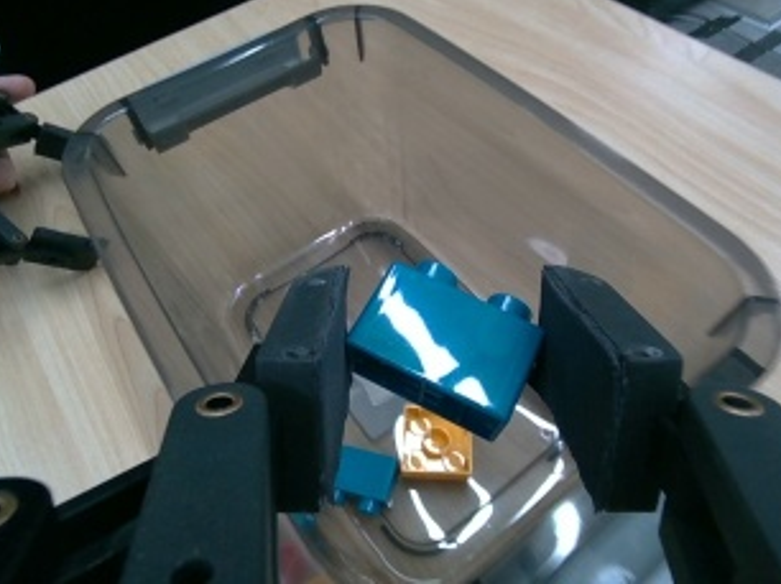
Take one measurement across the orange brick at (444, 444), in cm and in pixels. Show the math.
Real size ≈ 3.6 cm
Endpoints: (396, 442), (472, 446)
Size in the image = √((472 − 396)² + (446 − 442)²) = 76 px
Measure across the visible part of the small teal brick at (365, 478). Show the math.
Real size ≈ 2.0 cm
Endpoints: (360, 498), (372, 451)
Size in the image = √((372 − 360)² + (498 − 451)²) = 49 px
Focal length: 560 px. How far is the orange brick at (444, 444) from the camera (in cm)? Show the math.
Depth = focal length × real size ÷ size in the image = 560 × 3.6 ÷ 76 = 26.5 cm
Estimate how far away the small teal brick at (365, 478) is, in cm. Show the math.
Depth = focal length × real size ÷ size in the image = 560 × 2.0 ÷ 49 = 22.9 cm
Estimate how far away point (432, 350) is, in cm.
9.6
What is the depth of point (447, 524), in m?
0.248
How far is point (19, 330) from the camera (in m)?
0.326
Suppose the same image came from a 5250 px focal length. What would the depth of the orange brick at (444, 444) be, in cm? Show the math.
Depth = focal length × real size ÷ size in the image = 5250 × 3.6 ÷ 76 = 248.7 cm
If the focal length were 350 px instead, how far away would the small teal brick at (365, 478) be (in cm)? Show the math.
Depth = focal length × real size ÷ size in the image = 350 × 2.0 ÷ 49 = 14.3 cm
